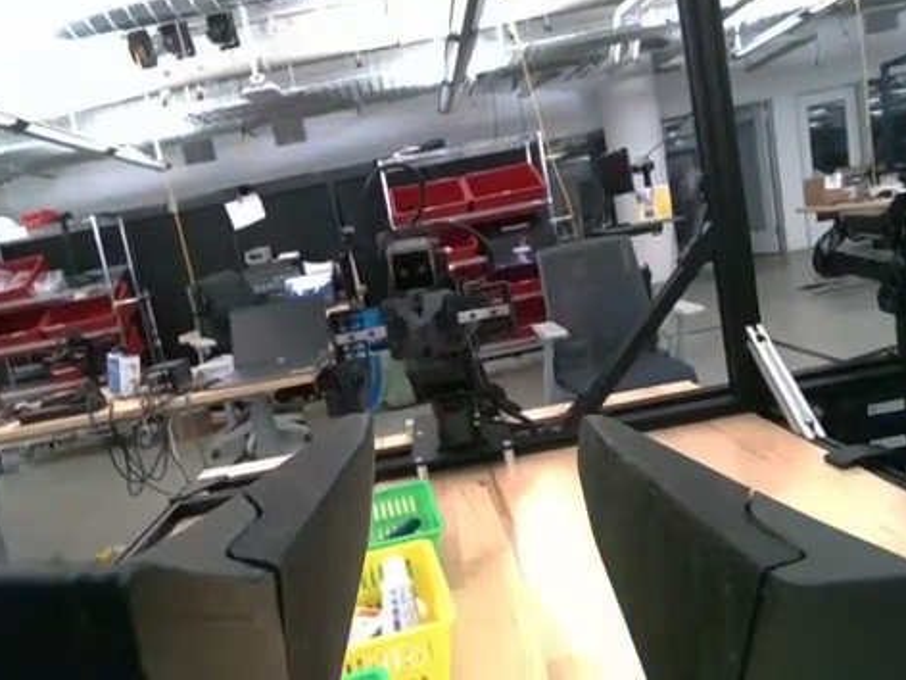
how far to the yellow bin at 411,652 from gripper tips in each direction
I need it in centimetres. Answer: 1.8 cm left, 24.2 cm down, 18.3 cm forward
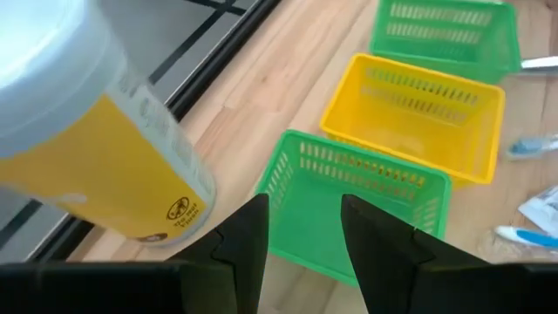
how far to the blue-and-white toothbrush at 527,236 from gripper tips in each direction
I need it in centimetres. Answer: 21.5 cm right, 9.8 cm down, 12.1 cm forward
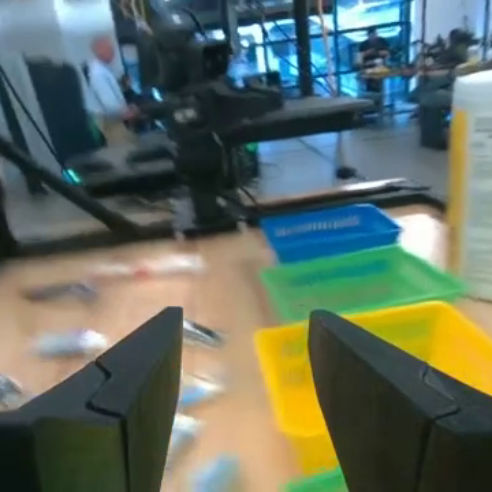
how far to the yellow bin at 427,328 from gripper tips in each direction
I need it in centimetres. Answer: 15.6 cm right, 12.3 cm down, 20.3 cm forward
